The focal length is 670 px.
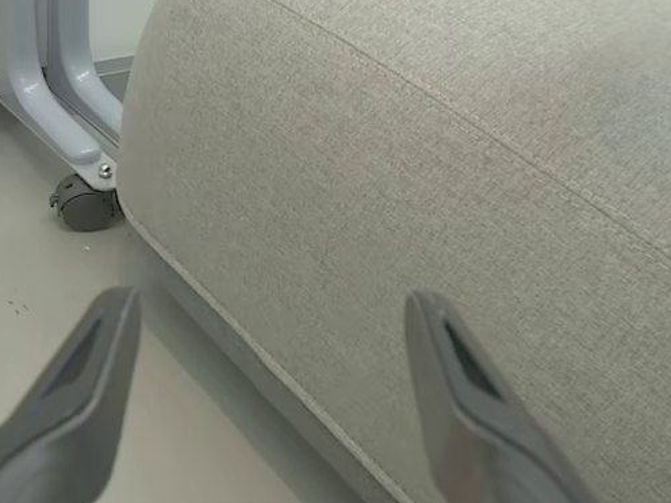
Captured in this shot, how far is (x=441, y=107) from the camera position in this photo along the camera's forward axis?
35.1 cm

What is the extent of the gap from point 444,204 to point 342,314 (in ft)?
0.30

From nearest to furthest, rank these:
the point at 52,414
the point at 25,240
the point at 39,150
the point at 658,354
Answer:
1. the point at 52,414
2. the point at 658,354
3. the point at 25,240
4. the point at 39,150

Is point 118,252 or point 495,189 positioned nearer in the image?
point 495,189

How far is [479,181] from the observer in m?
0.33

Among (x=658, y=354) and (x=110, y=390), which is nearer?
(x=110, y=390)

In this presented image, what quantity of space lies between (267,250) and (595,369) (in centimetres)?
20.0

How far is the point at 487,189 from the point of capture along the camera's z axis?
13.07 inches

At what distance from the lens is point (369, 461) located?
41.8 centimetres

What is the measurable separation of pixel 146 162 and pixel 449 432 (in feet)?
1.43

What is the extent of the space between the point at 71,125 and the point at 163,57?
0.876 feet

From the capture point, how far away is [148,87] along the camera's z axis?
1.528ft

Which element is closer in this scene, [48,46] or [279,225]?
[279,225]

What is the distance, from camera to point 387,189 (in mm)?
354

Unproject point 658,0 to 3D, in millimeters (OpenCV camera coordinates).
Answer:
(214, -168, 469)

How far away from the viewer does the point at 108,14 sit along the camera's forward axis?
752 mm

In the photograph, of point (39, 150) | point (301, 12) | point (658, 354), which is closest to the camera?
point (658, 354)

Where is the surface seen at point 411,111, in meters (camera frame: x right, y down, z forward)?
(0.039, -0.073, 0.355)

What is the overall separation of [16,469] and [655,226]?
0.30m

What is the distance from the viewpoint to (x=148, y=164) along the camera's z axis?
0.48 meters

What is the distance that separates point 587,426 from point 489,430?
0.843 feet

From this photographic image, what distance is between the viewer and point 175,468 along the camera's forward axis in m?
0.50

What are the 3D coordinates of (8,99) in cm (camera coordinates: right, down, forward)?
(-35.3, -16.7, 68.2)
